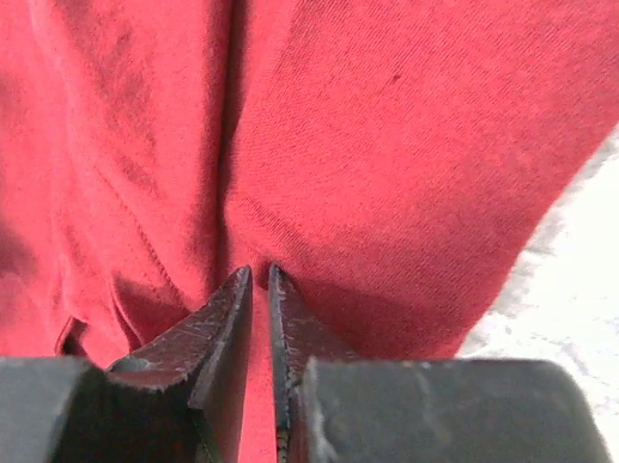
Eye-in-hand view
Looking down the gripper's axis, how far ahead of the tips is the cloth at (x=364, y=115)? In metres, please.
It's 0.015 metres.
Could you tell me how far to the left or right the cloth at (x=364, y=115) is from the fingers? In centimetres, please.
It comes to 2.7 centimetres right.
